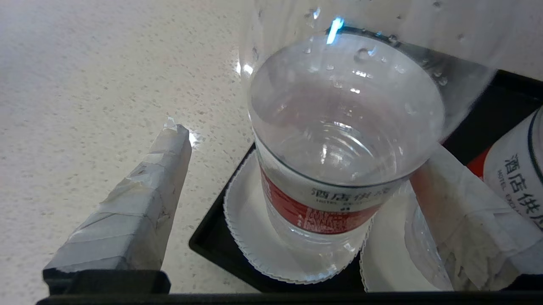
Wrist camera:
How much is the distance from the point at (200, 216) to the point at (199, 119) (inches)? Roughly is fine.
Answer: Measured point to point, the point at (200, 216) and the point at (199, 119) are 3 inches apart.
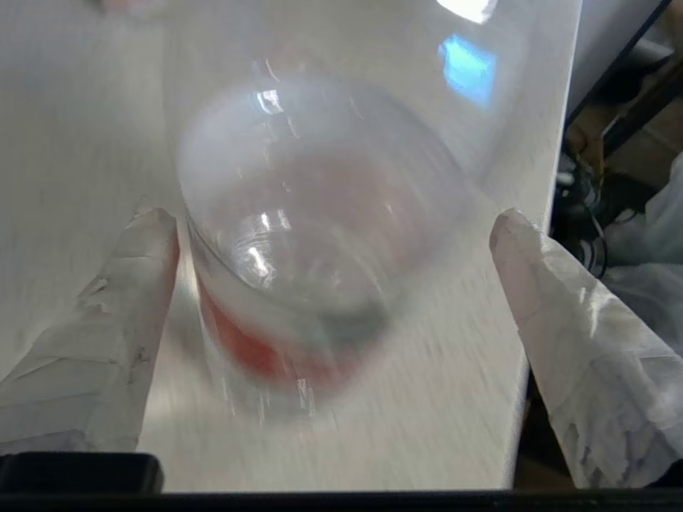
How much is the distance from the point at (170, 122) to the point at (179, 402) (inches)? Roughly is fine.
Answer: Measured point to point, the point at (170, 122) and the point at (179, 402) are 5 inches apart.
